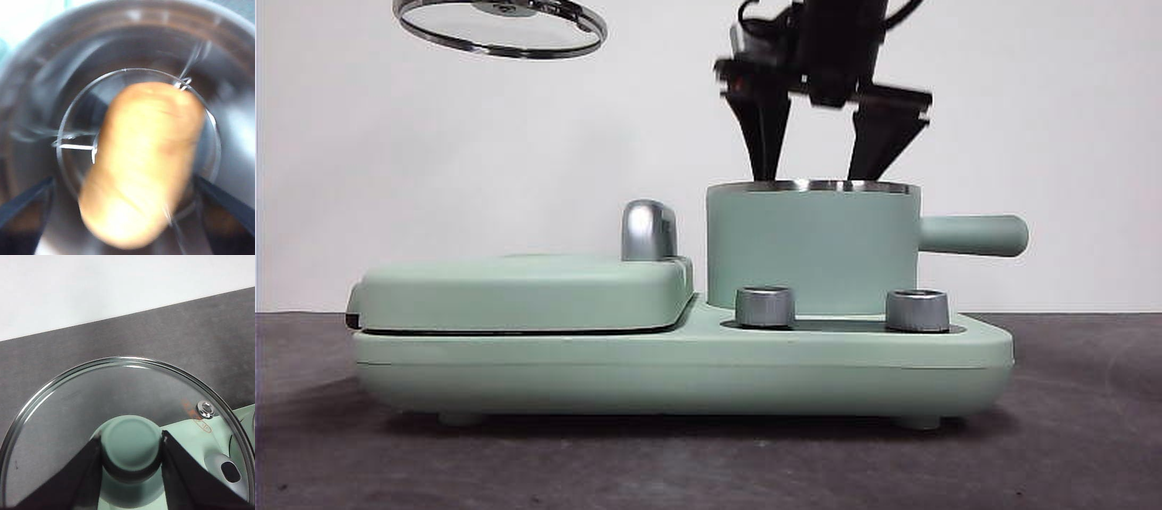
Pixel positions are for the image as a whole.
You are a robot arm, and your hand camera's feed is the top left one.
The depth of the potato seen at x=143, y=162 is 12 centimetres.
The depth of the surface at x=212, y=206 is 10 centimetres.
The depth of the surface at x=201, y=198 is 11 centimetres.
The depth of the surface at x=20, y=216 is 9 centimetres.
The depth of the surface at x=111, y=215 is 12 centimetres.
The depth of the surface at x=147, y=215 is 12 centimetres.
